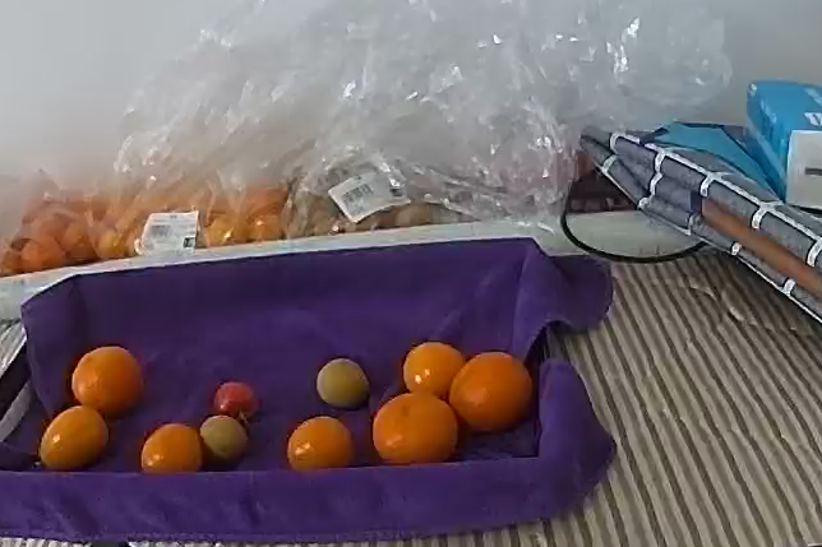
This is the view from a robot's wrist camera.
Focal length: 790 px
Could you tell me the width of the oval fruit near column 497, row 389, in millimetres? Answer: 40 mm
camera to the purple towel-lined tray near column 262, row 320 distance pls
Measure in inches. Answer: 19.6 in
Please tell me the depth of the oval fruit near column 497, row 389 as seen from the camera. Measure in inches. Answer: 14.8 in
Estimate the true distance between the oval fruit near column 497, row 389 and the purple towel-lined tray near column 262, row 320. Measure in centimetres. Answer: 19.4 cm
